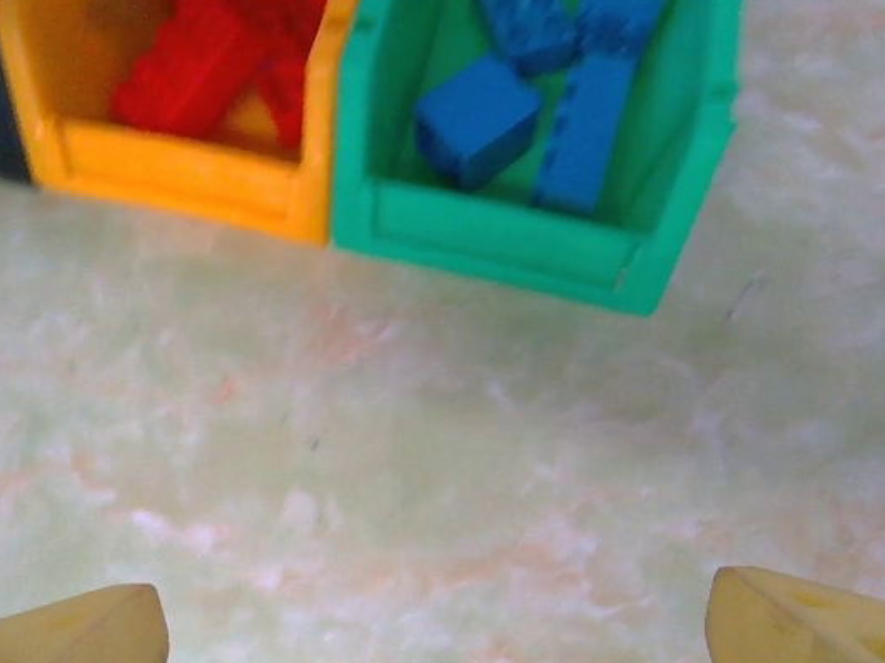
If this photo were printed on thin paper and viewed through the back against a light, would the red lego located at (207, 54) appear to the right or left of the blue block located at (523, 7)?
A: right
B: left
A
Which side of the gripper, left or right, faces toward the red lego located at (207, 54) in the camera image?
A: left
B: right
A
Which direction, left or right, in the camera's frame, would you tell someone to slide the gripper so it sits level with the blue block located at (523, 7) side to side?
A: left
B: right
B
